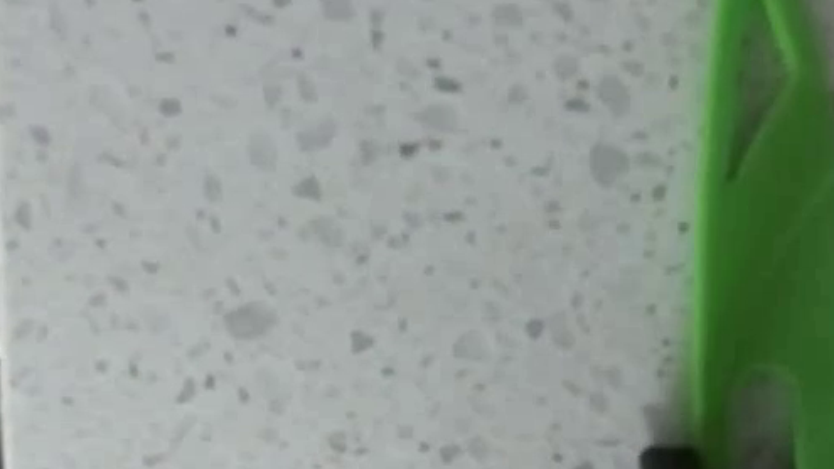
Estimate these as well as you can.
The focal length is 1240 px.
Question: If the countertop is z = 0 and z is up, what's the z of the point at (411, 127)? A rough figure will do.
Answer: 0 mm

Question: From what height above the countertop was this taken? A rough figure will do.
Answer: 158 mm

